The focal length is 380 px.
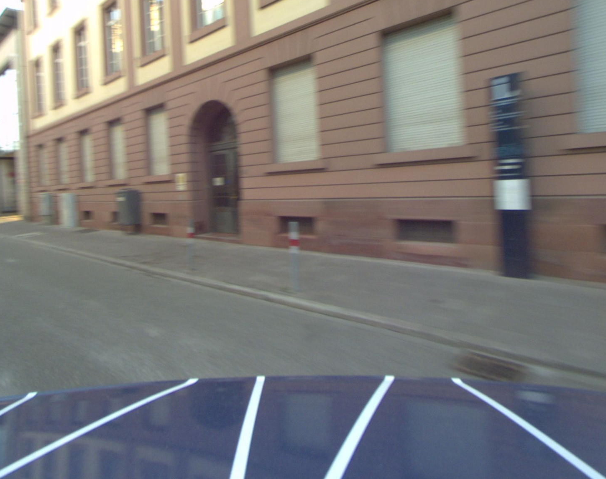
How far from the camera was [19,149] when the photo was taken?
1961 centimetres

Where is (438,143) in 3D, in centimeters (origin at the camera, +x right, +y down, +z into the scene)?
(218, -159, 637)

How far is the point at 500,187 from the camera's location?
5464 mm

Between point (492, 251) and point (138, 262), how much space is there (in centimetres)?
708

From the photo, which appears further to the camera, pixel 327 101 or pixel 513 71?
pixel 327 101

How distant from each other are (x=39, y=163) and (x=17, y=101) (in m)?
4.72

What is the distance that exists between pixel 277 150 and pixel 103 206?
8.77 metres

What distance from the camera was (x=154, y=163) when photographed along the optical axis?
11616 millimetres

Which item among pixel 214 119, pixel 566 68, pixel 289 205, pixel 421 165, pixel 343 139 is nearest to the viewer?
pixel 566 68

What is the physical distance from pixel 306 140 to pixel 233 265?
303 centimetres

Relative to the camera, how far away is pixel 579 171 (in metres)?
5.19

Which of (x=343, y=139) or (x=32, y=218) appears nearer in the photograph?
(x=343, y=139)

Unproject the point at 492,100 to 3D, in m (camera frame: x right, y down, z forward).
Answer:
(2.55, -1.92, 5.32)

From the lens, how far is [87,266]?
8.61 metres

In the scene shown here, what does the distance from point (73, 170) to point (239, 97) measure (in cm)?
1053

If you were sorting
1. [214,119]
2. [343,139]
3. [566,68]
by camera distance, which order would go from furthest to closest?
[214,119] > [343,139] > [566,68]

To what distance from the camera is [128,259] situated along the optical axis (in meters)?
8.99

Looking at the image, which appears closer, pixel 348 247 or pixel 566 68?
pixel 566 68

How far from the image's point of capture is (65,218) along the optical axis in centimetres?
1521

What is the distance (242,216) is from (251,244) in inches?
29.2

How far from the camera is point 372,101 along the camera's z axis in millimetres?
6645

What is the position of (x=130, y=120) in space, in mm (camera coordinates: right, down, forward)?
(-5776, -3930, 11702)

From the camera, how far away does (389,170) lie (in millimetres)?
6633
